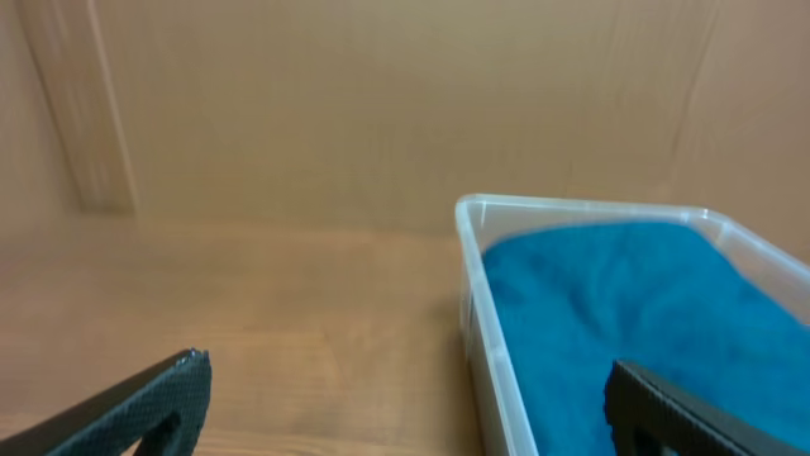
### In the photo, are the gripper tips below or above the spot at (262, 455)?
above

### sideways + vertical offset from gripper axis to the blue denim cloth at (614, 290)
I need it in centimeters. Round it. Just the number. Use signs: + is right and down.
16, 11

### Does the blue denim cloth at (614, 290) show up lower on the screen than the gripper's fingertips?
no

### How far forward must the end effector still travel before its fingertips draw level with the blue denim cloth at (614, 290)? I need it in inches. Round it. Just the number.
7

